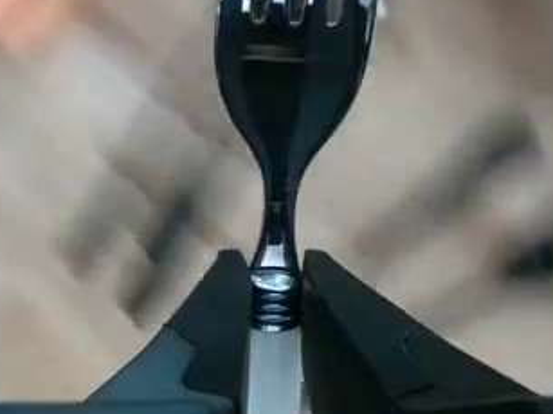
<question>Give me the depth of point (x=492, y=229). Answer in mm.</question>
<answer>242 mm</answer>
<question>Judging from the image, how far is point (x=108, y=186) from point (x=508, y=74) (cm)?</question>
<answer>19.6 cm</answer>
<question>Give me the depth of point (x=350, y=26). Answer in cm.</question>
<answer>8.8 cm</answer>
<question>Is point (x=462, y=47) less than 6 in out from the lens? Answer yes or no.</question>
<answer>no</answer>
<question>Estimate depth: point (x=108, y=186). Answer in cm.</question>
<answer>30.2 cm</answer>
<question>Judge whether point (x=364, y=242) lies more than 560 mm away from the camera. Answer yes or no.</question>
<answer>no</answer>
